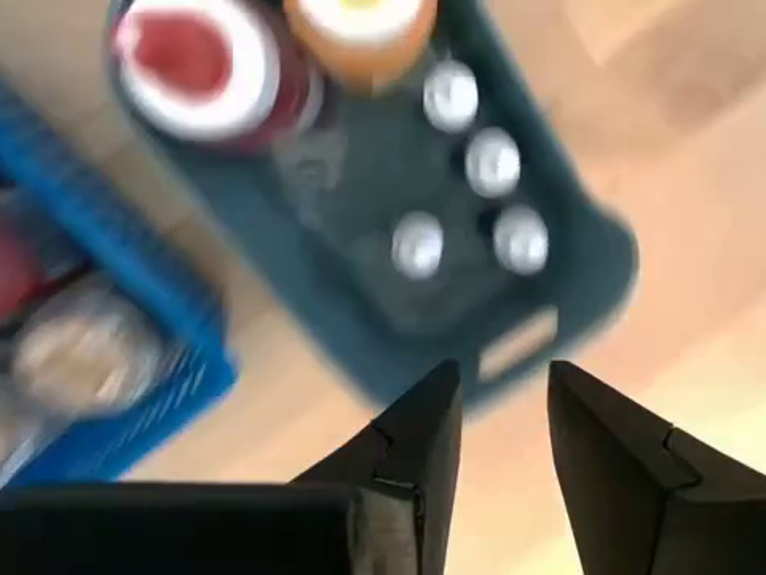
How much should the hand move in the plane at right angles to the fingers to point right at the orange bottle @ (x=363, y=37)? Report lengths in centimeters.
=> left: 2.9 centimeters, up: 6.8 centimeters
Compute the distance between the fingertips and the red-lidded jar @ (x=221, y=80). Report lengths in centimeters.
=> 8.2 centimeters
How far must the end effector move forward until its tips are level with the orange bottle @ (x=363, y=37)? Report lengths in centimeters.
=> 2.0 centimeters
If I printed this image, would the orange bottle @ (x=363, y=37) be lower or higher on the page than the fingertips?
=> higher
